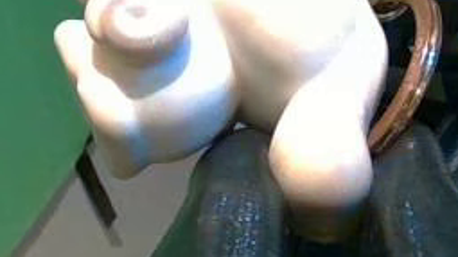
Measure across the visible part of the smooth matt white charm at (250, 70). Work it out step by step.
Real span ≈ 4.1 cm
Endpoints: (69, 70), (385, 70)
Span in the image = 385 - 69 = 316 px
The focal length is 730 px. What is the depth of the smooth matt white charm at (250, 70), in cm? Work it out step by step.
Distance from the camera = focal length · real span / span in the image = 730 · 4.1 / 316 = 9.5 cm
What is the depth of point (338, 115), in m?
0.087
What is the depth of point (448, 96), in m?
0.136
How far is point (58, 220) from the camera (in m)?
0.683
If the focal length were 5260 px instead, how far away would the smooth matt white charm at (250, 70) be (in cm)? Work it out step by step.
Distance from the camera = focal length · real span / span in the image = 5260 · 4.1 / 316 = 68.2 cm
